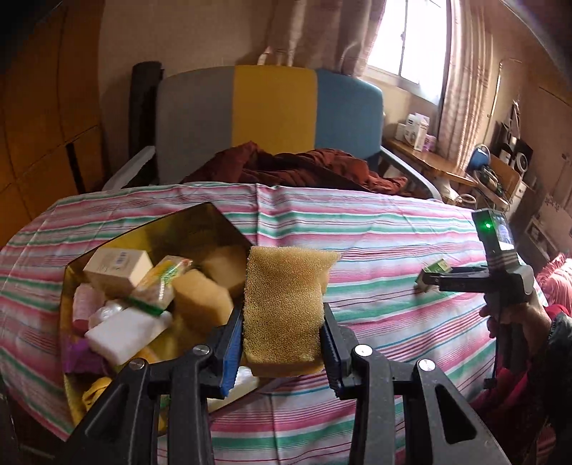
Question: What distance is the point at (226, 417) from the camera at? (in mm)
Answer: The point at (226, 417) sits 162 millimeters from the camera.

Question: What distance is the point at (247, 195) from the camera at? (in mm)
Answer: The point at (247, 195) sits 461 millimeters from the camera.

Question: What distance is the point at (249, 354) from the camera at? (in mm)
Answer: The point at (249, 354) sits 95 millimeters from the camera.

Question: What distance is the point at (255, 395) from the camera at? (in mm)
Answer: The point at (255, 395) sits 158 millimeters from the camera.

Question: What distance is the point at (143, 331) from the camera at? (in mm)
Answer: The point at (143, 331) sits 183 millimeters from the camera.

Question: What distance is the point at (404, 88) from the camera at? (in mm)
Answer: The point at (404, 88) sits 1035 millimeters from the camera.

